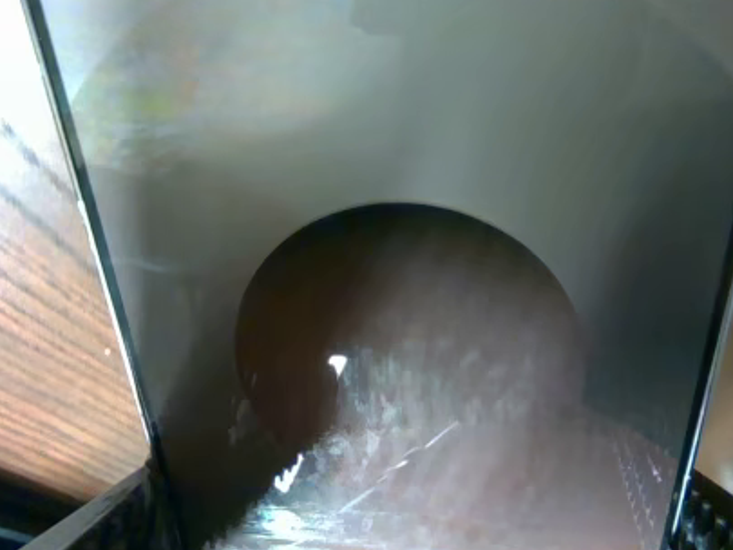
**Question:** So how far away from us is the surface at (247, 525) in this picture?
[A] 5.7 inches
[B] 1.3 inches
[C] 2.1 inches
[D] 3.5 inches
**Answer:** [D]

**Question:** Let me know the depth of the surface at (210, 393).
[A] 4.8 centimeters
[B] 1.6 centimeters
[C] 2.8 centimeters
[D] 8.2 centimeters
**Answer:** [D]

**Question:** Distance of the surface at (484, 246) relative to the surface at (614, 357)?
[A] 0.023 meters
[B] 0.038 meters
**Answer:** [A]

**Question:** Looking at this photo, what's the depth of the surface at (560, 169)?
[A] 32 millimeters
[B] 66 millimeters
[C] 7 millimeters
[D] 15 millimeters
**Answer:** [B]

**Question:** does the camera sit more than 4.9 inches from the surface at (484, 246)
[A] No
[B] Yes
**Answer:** [A]

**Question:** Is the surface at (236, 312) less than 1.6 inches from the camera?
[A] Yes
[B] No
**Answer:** [B]

